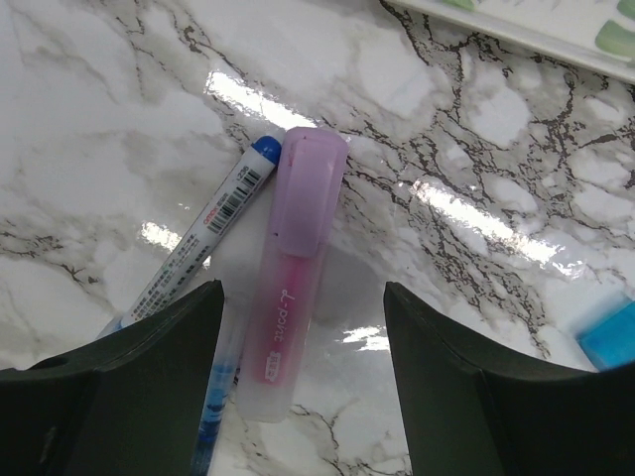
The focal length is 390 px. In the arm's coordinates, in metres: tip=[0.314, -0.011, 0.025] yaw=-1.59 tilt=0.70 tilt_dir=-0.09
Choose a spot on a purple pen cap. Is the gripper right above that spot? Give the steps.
Purple pen cap: at (312, 166)
Going straight down, the gripper lands at: (303, 291)
Error right in the picture ≈ 0.003 m
Error up in the picture ≈ 0.047 m
Picture right, in the arm's axes = (cos(yaw), sin(yaw)) = (cos(-1.59), sin(-1.59)) = (-0.019, -1.000)
Picture up, in the arm's axes = (-sin(yaw), cos(yaw)) = (1.000, -0.019)
Move = error right * picture right + error up * picture up = 0.003 * (-0.019, -1.000) + 0.047 * (1.000, -0.019) = (0.047, -0.004) m
Target = tip + move = (0.314, -0.011) + (0.047, -0.004) = (0.361, -0.015) m
Length of the move = sqrt(0.047^2 + (-0.004)^2) = 0.047 m
Lined up (within 0.02 m)? 0.047 >= 0.02, so no
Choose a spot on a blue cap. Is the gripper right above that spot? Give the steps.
Blue cap: at (265, 146)
Going straight down, the gripper lands at: (303, 291)
Error right in the picture ≈ -0.013 m
Error up in the picture ≈ 0.055 m
Picture right, in the arm's axes = (cos(yaw), sin(yaw)) = (cos(-1.59), sin(-1.59)) = (-0.019, -1.000)
Picture up, in the arm's axes = (-sin(yaw), cos(yaw)) = (1.000, -0.019)
Move = error right * picture right + error up * picture up = -0.013 * (-0.019, -1.000) + 0.055 * (1.000, -0.019) = (0.055, 0.012) m
Target = tip + move = (0.314, -0.011) + (0.055, 0.012) = (0.369, 0.001) m
Length of the move = sqrt(0.055^2 + 0.012^2) = 0.056 m
Lined up (within 0.02 m)? 0.056 >= 0.02, so no
